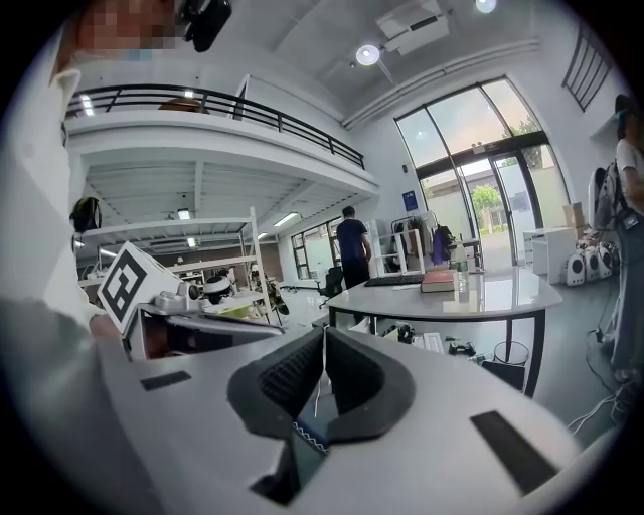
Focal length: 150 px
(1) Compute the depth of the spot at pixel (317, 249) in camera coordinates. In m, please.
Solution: 6.05
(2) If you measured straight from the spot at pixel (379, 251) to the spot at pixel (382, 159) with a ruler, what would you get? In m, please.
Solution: 2.92
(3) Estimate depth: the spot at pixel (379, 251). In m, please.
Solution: 2.63
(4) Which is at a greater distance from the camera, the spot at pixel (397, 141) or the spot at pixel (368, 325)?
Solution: spot at pixel (397, 141)
